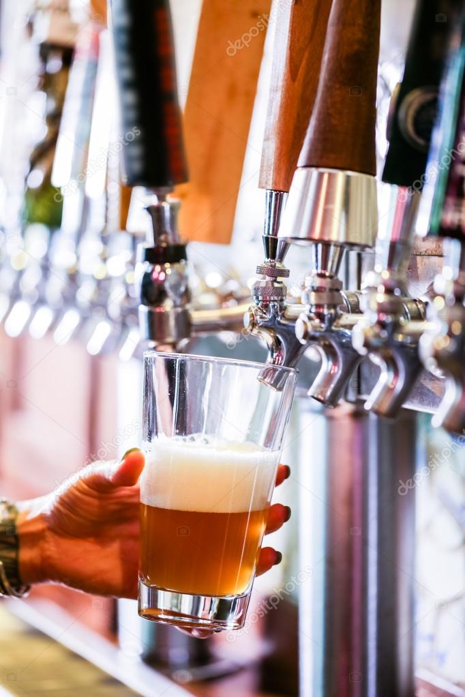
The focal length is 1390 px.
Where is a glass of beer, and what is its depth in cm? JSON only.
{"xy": [206, 485], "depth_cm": 76.1}
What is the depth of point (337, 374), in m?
0.731
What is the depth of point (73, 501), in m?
0.974
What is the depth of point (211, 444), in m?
0.766
